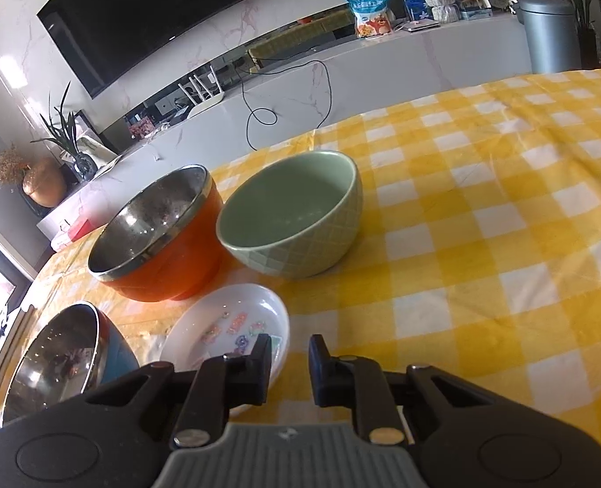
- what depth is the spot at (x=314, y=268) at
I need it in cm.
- approx. 19.2 centimeters
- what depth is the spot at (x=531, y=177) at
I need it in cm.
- approx. 19.3 centimeters
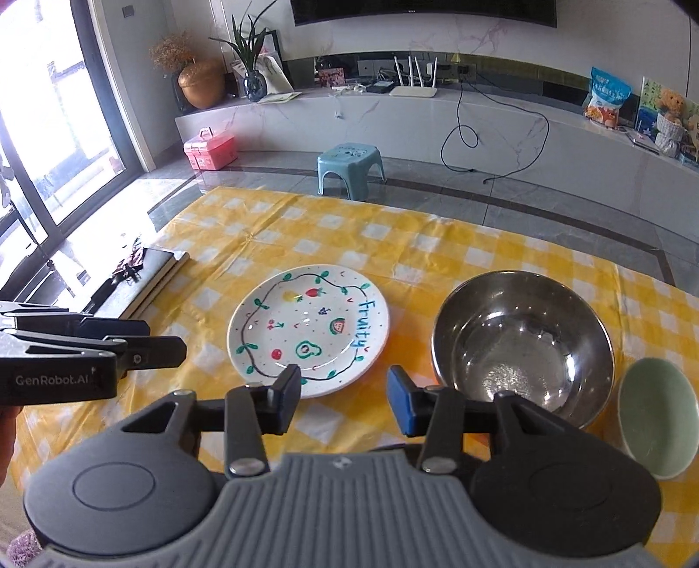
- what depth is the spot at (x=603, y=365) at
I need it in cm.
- approx. 15.8 centimeters
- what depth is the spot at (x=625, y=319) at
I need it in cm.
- approx. 23.7 centimeters
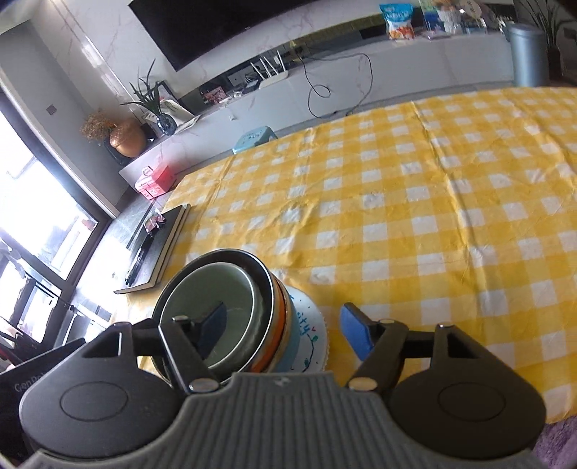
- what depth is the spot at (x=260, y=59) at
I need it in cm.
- approx. 142.4 centimeters
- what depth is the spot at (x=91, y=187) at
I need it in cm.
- approx. 195.6 centimeters
